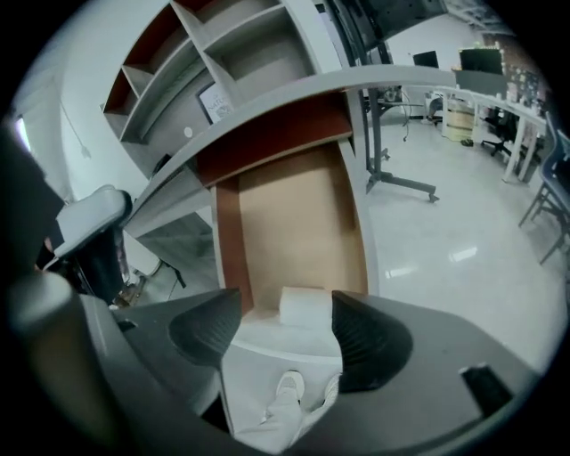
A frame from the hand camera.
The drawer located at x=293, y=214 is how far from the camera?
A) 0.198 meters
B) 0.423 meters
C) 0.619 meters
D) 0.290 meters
A
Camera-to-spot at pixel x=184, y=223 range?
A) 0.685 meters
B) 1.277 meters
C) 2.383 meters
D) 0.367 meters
A
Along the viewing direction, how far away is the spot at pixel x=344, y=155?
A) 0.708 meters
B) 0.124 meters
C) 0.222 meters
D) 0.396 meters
B
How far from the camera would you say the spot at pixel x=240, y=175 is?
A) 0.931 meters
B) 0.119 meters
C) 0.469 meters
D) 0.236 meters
D
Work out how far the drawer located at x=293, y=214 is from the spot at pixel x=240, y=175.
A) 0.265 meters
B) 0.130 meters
B
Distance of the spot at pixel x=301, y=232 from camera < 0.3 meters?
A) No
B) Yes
B
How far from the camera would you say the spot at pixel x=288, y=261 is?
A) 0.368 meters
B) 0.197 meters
B
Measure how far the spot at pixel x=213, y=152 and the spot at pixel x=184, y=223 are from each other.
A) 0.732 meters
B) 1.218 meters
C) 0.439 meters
A
